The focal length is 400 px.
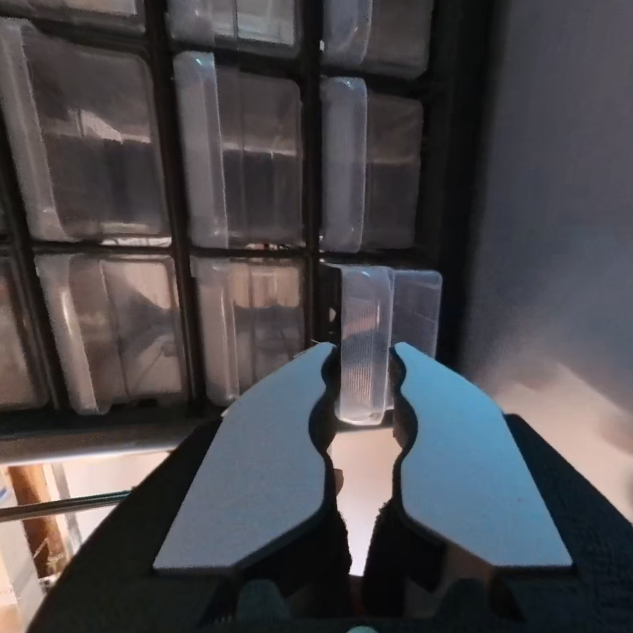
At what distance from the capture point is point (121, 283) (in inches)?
5.91

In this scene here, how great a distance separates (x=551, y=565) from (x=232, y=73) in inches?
6.25

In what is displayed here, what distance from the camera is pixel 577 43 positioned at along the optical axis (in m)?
0.112

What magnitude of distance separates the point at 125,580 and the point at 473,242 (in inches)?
6.10

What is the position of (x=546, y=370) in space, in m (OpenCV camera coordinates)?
(0.073, 0.018, 0.116)

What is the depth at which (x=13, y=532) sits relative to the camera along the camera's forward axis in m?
3.181

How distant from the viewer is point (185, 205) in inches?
5.92

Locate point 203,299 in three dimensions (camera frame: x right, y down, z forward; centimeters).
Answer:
(-3.9, -0.4, 15.4)

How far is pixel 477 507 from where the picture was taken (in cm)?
6.4

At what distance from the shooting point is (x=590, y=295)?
10.1cm

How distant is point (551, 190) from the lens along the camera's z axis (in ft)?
0.390

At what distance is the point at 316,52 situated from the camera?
0.149 meters

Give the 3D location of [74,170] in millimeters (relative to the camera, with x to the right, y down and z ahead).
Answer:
(-72, -42, 141)

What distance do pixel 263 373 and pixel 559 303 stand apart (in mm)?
108

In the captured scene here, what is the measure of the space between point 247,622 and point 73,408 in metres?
0.133

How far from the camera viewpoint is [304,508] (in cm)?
6.8
